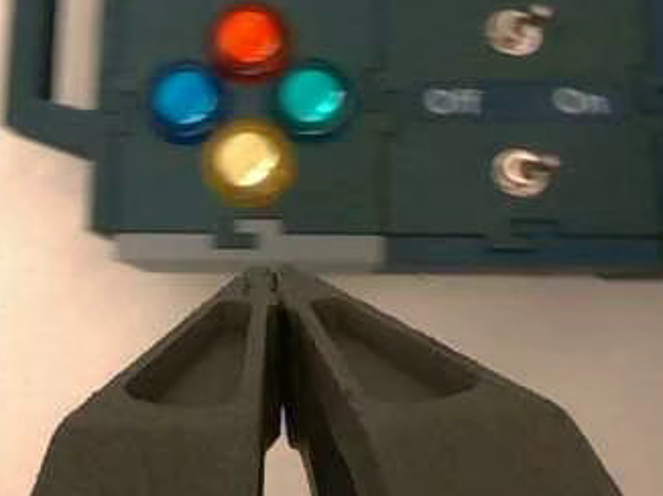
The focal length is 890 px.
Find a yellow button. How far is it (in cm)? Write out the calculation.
Pixel: (251, 157)
Endpoints: (204, 163), (293, 163)
Span in the image = 293 - 204 = 89 px
True span: about 3.3 cm
Distance = focal length * true span / span in the image = 890 * 3.3 / 89 = 33.0 cm
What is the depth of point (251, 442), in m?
0.082
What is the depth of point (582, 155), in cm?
32.3
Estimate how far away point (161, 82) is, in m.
0.335
